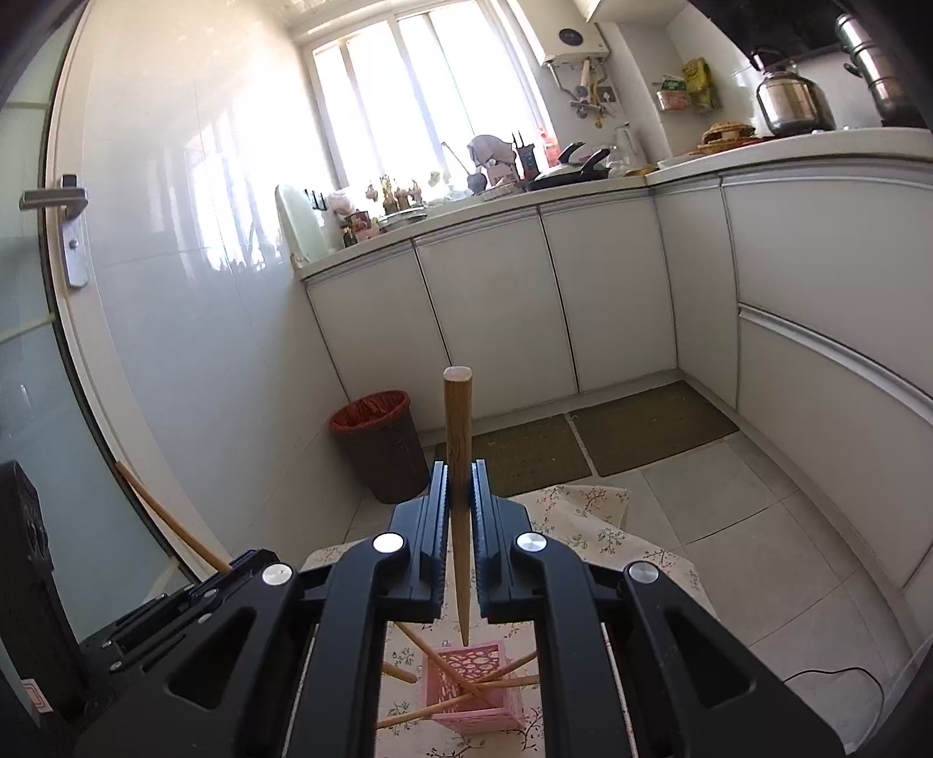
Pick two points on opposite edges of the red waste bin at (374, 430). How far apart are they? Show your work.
Physical span ≈ 22.5 cm
Edges: (348, 459), (418, 438)
Span in pixels = √((418 − 348)² + (459 − 438)²) = 73 px
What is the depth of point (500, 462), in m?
1.14
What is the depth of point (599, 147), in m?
1.29
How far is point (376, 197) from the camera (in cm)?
150.4
